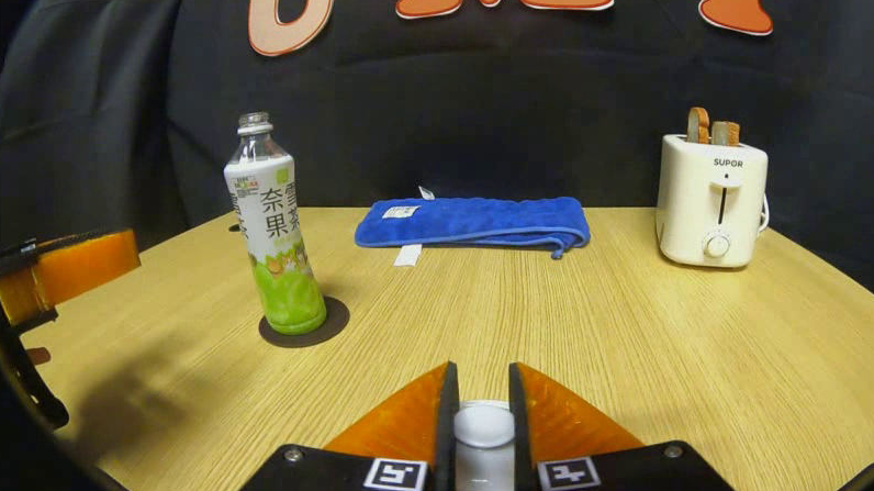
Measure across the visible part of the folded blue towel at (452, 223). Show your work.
Real size ≈ 36.7 cm
Endpoints: (362, 221), (589, 227)
Size in the image = √((589 − 362)² + (227 − 221)²) = 227 px
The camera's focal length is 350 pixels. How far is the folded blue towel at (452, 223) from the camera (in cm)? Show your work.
Depth = focal length × real size ÷ size in the image = 350 × 36.7 ÷ 227 = 56.6 cm
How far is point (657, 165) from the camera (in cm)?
58.4
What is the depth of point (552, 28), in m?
0.519
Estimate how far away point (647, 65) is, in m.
0.512
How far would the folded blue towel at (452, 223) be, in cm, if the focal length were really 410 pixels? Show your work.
Depth = focal length × real size ÷ size in the image = 410 × 36.7 ÷ 227 = 66.3 cm
